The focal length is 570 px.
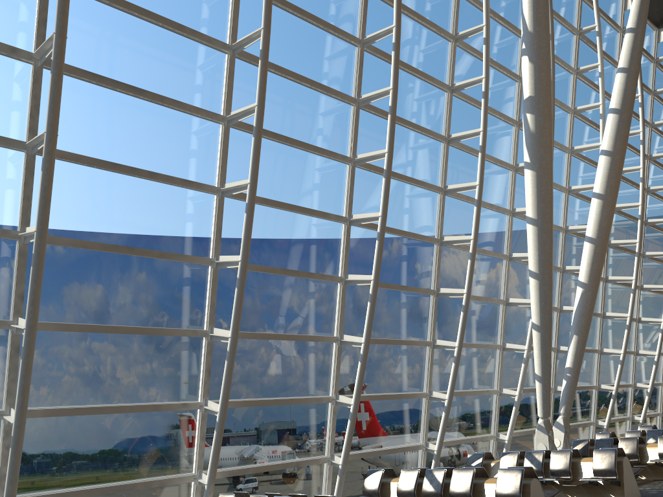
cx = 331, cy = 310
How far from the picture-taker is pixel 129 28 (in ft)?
26.1

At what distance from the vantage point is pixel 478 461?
11.8 metres

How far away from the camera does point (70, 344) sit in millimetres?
7607

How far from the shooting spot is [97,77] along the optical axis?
7620 millimetres

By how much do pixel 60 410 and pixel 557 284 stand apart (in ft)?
43.1

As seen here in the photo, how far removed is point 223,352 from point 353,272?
10.2 ft

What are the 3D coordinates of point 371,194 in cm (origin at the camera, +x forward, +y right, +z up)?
(1111, 78, 226)

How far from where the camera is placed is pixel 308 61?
999cm

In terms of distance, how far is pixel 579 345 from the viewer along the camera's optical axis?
13.4 meters

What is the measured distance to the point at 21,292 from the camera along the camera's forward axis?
23.4ft

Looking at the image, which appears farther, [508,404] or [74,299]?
[508,404]

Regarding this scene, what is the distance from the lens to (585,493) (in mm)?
10055

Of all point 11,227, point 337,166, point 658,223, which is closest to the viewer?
point 11,227

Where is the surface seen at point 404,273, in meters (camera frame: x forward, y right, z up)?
(11.82, 1.51, 0.77)

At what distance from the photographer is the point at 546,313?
12205 millimetres

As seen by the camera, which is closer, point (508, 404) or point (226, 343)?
point (226, 343)

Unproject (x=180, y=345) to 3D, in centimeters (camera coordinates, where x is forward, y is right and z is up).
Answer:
(862, -228, -54)

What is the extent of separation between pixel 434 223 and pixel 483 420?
198 inches

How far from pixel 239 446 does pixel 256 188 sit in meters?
4.17

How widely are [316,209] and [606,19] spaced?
13021 mm

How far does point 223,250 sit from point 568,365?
8.76 metres

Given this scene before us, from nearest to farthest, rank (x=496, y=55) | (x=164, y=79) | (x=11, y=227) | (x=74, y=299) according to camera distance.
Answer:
(x=11, y=227)
(x=74, y=299)
(x=164, y=79)
(x=496, y=55)

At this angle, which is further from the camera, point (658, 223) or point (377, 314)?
point (658, 223)
